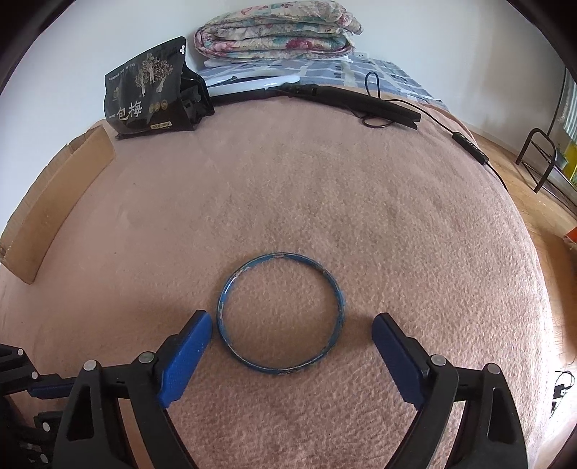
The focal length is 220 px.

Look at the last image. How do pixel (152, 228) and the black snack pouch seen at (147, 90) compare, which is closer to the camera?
pixel (152, 228)
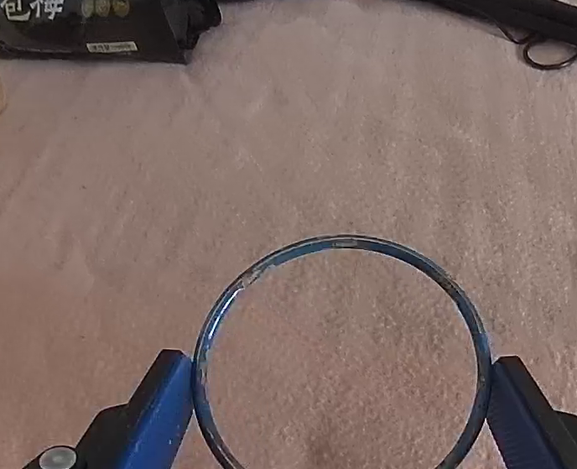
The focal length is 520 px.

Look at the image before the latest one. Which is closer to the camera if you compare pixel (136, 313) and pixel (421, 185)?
pixel (136, 313)
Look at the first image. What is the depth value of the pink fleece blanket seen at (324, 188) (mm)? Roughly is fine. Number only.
173
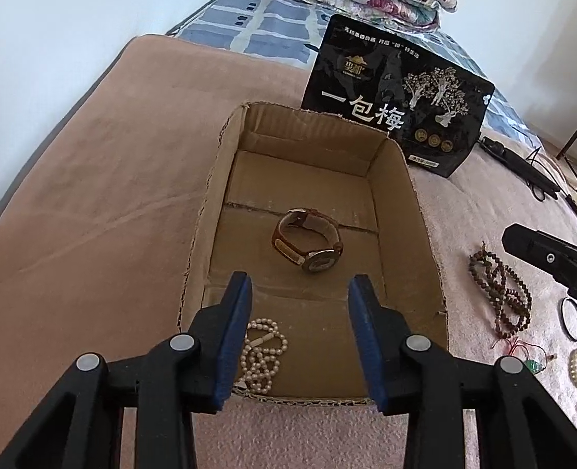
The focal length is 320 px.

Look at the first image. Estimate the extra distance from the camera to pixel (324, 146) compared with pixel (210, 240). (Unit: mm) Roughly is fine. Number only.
63
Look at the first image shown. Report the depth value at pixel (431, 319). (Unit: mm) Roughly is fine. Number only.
110
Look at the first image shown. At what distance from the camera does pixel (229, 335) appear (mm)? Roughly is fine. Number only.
112
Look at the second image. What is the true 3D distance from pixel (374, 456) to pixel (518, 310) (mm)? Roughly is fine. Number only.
86
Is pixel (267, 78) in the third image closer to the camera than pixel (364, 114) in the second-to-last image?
No
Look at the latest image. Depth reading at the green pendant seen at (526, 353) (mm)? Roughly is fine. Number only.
269
